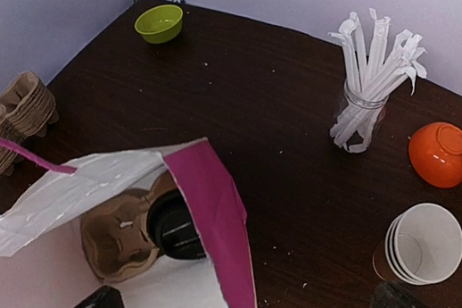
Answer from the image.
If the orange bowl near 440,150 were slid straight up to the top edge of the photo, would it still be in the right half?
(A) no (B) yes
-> B
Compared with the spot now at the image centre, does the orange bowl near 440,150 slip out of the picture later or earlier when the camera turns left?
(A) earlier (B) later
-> A
